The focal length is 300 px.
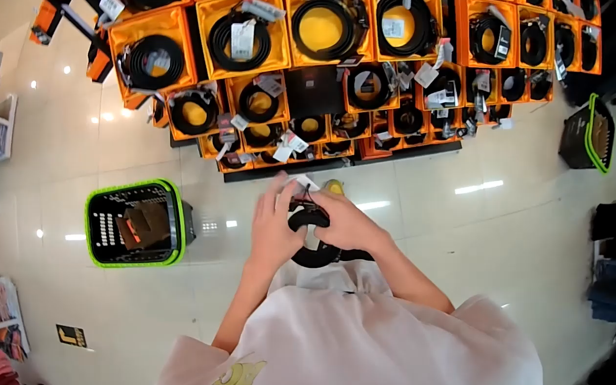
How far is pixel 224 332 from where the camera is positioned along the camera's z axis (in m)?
0.461

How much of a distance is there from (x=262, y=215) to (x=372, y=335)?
256mm

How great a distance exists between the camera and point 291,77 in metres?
0.722

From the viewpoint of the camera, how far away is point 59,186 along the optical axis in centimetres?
156.9

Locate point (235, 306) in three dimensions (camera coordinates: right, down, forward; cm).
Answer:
(-11.8, 19.3, 47.0)

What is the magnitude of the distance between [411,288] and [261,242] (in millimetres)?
255

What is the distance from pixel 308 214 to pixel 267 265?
10.5 cm

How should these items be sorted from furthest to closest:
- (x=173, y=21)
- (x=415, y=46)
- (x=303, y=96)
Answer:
(x=303, y=96) > (x=415, y=46) > (x=173, y=21)

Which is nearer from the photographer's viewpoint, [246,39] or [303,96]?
[246,39]

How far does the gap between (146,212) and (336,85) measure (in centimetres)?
114.5

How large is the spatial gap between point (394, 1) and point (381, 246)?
17.09 inches

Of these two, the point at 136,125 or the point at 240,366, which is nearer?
the point at 240,366

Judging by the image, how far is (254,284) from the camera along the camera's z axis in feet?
1.525

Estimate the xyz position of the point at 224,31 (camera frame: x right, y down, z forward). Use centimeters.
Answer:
(-13.8, -27.6, 44.9)

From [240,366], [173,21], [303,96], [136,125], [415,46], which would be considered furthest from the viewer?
[136,125]

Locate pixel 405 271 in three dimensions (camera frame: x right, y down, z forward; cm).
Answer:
(15.6, 12.6, 45.1)

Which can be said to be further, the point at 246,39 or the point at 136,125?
the point at 136,125

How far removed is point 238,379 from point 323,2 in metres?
0.574

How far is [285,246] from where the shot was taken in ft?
1.550

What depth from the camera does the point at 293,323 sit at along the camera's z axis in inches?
14.85

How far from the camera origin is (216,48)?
460 mm

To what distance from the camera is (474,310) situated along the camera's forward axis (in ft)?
1.276

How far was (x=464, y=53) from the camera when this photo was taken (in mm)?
512
